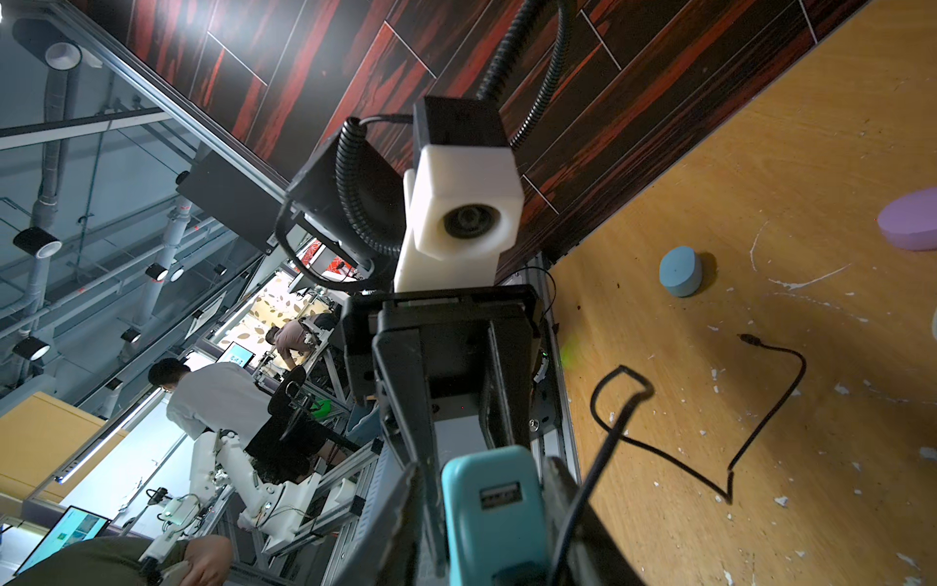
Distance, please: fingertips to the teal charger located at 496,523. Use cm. 2 cm in a straight line.
